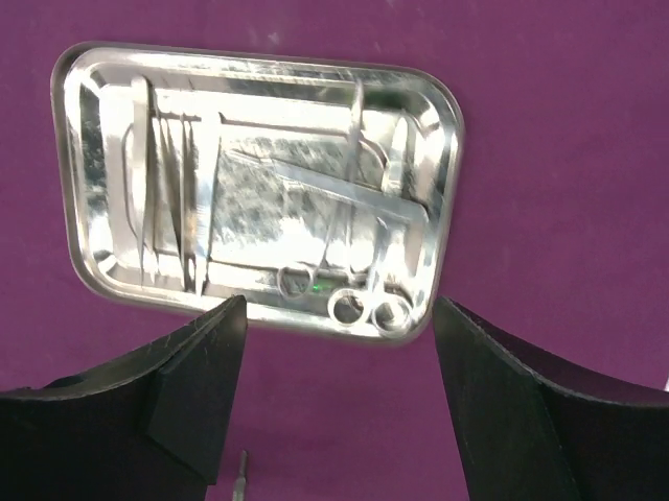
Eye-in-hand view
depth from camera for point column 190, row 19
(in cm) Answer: 23 cm
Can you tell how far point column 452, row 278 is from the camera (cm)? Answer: 26 cm
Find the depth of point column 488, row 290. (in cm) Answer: 26 cm
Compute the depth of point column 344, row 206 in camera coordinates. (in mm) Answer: 252 mm
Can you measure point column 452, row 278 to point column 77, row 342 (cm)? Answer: 29 cm
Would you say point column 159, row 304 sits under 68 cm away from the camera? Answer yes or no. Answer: yes
